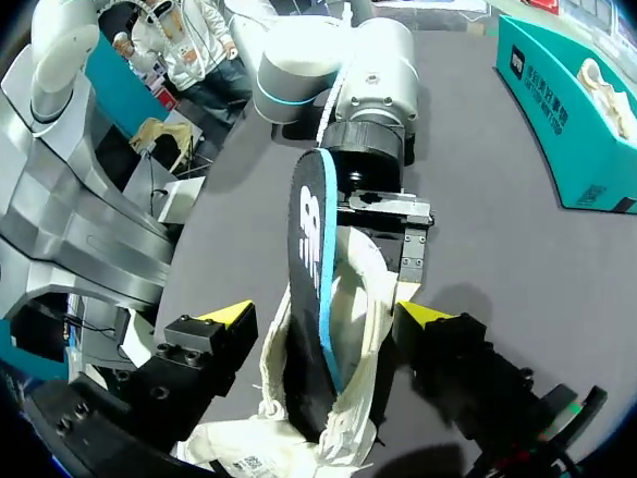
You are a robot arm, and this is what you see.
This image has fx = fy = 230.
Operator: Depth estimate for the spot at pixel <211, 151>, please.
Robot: It's about 195.3 cm away.
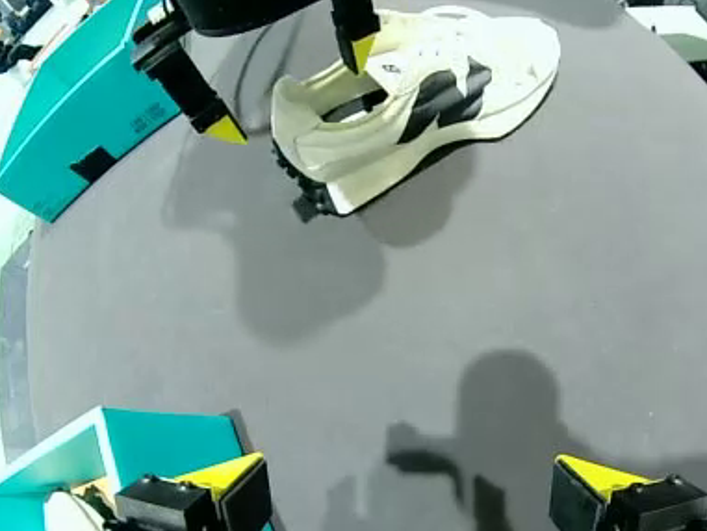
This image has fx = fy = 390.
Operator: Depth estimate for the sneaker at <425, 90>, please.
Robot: It's about 27.1 cm away.
